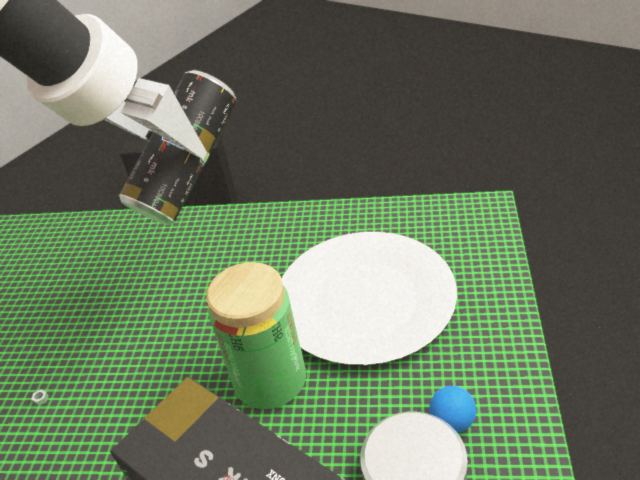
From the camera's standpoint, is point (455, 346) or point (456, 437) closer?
point (456, 437)

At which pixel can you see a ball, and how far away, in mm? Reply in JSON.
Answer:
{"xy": [454, 407], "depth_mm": 561}

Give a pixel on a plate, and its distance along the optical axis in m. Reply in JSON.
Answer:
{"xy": [369, 297], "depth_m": 0.712}

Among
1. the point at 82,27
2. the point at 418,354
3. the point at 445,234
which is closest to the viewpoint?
the point at 82,27

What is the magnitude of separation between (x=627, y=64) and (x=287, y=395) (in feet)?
8.787

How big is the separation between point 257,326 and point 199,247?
28.4 centimetres

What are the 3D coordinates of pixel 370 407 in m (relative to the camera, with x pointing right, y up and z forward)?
(0.046, -0.153, 0.615)

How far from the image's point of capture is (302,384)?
633 millimetres

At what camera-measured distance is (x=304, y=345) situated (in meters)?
0.660

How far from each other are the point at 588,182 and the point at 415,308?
5.834ft

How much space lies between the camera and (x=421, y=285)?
71.1cm

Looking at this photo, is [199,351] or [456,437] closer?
[456,437]

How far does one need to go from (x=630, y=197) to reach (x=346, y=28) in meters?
1.754

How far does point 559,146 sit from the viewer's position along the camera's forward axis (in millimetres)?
2426

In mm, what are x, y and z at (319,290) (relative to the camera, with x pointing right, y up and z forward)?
(-1, -55, 729)

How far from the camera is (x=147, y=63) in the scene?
326.5 centimetres

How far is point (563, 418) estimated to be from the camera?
161.6cm

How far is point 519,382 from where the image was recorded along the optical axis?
615mm

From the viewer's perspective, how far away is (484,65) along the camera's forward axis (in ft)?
9.614
